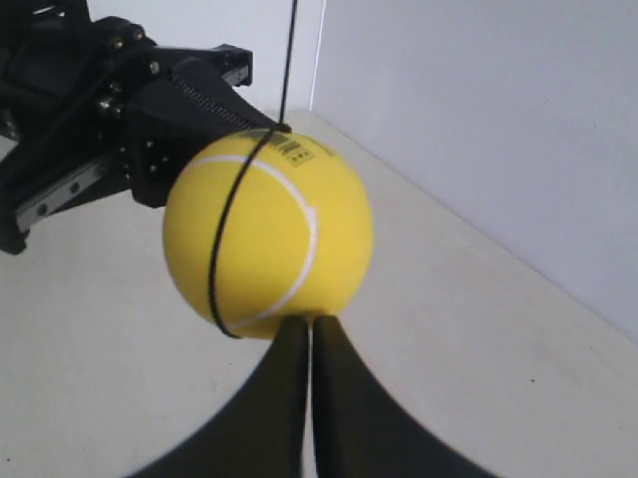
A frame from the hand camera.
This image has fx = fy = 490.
distance camera to the surface at 176,121 - 18.2 centimetres.
viewer distance to the surface at 325,316 - 11.5 centimetres.
depth at the surface at 358,125 - 78.9 centimetres.
the surface at 556,367 camera distance - 41.3 centimetres.
Euclidean the surface at 556,367–the surface at 317,20 - 64.9 centimetres.
which farther the surface at 89,373 or the surface at 376,102 - The surface at 376,102.
lens-to-surface at 317,20 distance - 82.9 centimetres.
